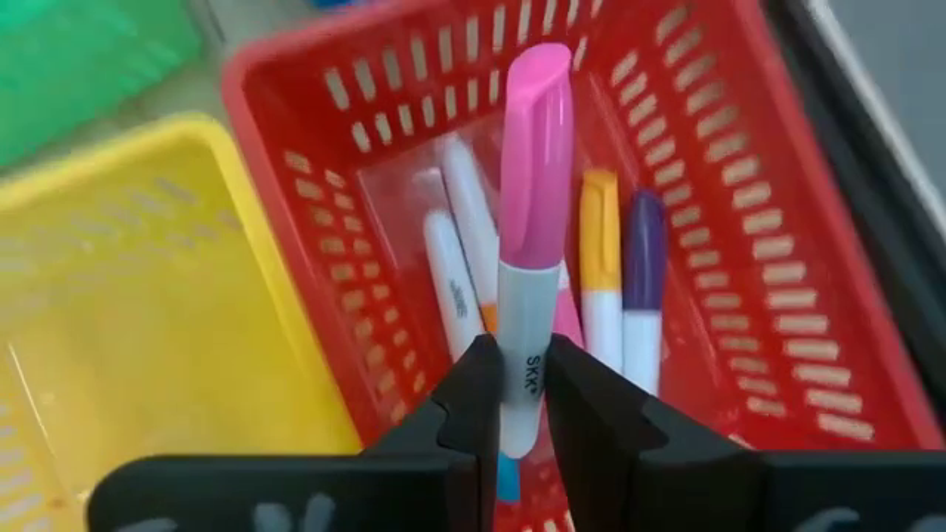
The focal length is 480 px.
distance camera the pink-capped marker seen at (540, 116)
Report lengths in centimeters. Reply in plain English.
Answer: It's 7.5 cm away.
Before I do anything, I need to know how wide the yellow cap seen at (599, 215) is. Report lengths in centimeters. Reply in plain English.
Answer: 1.2 cm or so.
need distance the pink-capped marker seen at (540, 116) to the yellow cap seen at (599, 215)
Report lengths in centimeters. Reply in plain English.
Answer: Roughly 7.6 cm in a straight line.
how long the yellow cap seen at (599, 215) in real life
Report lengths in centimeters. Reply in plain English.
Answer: Approximately 3.7 cm.
